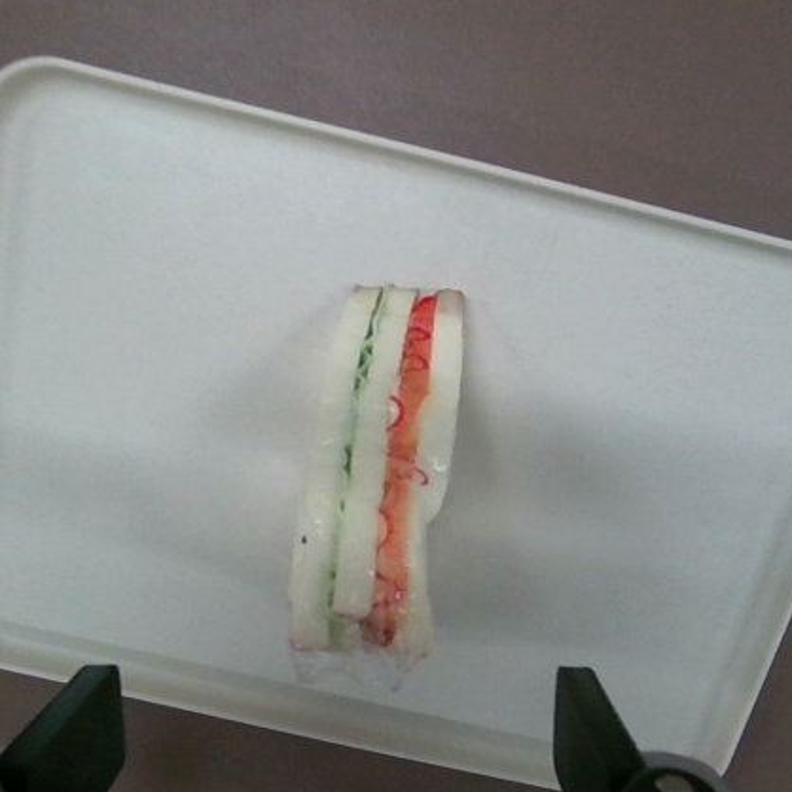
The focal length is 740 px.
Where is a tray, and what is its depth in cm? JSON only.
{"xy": [55, 262], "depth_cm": 30.3}
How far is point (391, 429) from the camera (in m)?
0.261
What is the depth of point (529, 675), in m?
0.346
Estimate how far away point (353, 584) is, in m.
0.252
